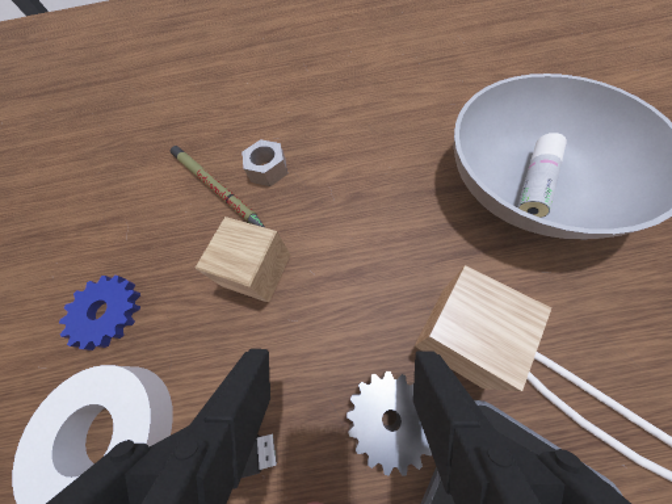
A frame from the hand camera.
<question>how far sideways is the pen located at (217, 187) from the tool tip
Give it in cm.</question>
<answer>10.1 centimeters left</answer>
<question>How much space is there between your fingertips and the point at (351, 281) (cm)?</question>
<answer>8.1 centimeters</answer>
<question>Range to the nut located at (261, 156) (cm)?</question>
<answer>23.3 centimeters</answer>
